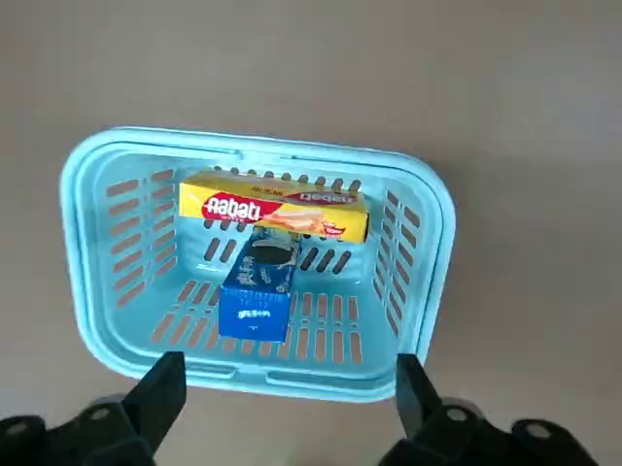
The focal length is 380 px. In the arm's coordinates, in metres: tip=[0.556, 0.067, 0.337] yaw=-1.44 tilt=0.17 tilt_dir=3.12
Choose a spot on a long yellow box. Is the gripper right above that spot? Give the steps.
Long yellow box: at (293, 206)
Going straight down, the gripper lands at: (314, 218)
Offset right in the picture ≈ -0.023 m
Offset up in the picture ≈ 0.012 m
Picture right, in the arm's axes = (cos(yaw), sin(yaw)) = (cos(-1.44), sin(-1.44)) = (0.130, -0.991)
Picture up, in the arm's axes = (-sin(yaw), cos(yaw)) = (0.991, 0.130)
Move = offset right × picture right + offset up × picture up = -0.023 × (0.130, -0.991) + 0.012 × (0.991, 0.130) = (0.009, 0.024) m
Target = tip + move = (0.556, 0.067) + (0.009, 0.024) = (0.565, 0.091) m
Length of the move = √(0.009² + 0.024²) = 0.026 m
Lined up (within 0.02 m)? 0.026 ≥ 0.02, so no
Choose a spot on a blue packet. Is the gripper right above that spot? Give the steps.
Blue packet: at (256, 293)
Going straight down, the gripper lands at: (314, 218)
Offset right in the picture ≈ -0.049 m
Offset up in the picture ≈ -0.049 m
Picture right, in the arm's axes = (cos(yaw), sin(yaw)) = (cos(-1.44), sin(-1.44)) = (0.130, -0.991)
Picture up, in the arm's axes = (-sin(yaw), cos(yaw)) = (0.991, 0.130)
Move = offset right × picture right + offset up × picture up = -0.049 × (0.130, -0.991) + (-0.049) × (0.991, 0.130) = (-0.055, 0.042) m
Target = tip + move = (0.556, 0.067) + (-0.055, 0.042) = (0.501, 0.109) m
Length of the move = √((-0.055)² + 0.042²) = 0.069 m
Lined up (within 0.02 m)? 0.069 ≥ 0.02, so no
